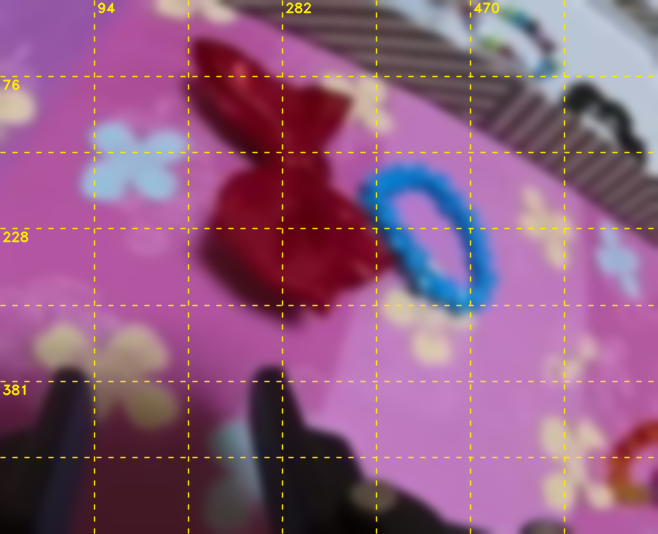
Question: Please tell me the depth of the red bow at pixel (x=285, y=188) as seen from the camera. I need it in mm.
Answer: 188 mm

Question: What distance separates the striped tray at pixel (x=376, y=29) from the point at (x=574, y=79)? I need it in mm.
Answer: 173 mm

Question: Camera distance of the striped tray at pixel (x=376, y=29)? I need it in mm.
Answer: 249 mm

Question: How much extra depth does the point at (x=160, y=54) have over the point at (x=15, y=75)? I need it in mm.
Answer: 33 mm

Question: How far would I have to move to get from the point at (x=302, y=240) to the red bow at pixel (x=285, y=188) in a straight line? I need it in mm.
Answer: 20 mm

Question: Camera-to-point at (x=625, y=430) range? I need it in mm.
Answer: 242 mm

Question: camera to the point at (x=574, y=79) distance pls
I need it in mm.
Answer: 350 mm

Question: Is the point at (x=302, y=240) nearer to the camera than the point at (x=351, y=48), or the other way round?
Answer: the point at (x=302, y=240)

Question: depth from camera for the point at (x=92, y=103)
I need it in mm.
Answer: 204 mm

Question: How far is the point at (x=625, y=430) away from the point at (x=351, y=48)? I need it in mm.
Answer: 216 mm

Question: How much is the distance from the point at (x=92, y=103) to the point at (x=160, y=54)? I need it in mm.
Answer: 41 mm

